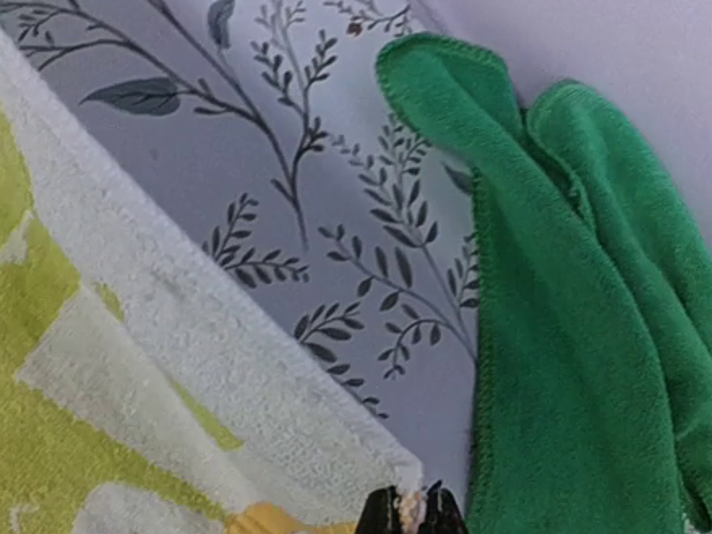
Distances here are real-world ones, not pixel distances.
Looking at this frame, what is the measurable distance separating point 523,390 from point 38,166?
0.18m

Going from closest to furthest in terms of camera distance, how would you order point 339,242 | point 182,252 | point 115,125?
point 182,252 → point 115,125 → point 339,242

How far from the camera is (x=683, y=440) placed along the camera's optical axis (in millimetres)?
219

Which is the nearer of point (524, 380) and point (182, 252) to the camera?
point (182, 252)

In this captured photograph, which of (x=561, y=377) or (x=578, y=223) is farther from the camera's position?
(x=561, y=377)

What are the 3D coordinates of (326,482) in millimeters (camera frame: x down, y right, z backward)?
(56, -8, -136)

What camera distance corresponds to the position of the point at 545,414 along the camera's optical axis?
0.692 feet

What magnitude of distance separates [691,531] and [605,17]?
250 millimetres

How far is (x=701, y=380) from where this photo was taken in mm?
204

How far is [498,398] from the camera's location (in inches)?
8.00

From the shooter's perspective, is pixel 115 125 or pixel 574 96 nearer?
pixel 115 125

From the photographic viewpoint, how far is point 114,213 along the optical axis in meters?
0.13

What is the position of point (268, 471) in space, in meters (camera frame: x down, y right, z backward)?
(0.055, -0.024, -0.141)

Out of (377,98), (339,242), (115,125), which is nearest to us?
(115,125)

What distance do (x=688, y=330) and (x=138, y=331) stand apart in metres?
0.21

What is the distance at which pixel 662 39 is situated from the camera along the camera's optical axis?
18.5 centimetres

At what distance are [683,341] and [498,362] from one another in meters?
0.08

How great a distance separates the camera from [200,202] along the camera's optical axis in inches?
6.67

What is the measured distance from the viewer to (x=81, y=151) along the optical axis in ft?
0.42

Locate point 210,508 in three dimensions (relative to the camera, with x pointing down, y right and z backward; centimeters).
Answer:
(7.0, -4.3, -14.8)

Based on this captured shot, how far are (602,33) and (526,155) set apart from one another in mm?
74

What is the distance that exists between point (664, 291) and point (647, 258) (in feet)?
0.05

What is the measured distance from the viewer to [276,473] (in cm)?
14.0
